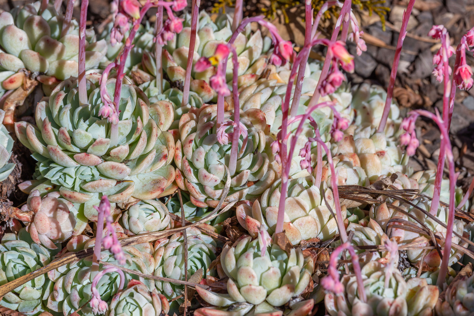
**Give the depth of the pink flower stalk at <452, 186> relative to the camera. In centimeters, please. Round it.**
33 cm.

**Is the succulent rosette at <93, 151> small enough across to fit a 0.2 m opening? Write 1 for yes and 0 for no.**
1

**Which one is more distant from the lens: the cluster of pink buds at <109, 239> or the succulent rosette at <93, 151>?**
The succulent rosette.

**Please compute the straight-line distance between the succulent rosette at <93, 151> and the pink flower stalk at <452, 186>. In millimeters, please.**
233 mm.

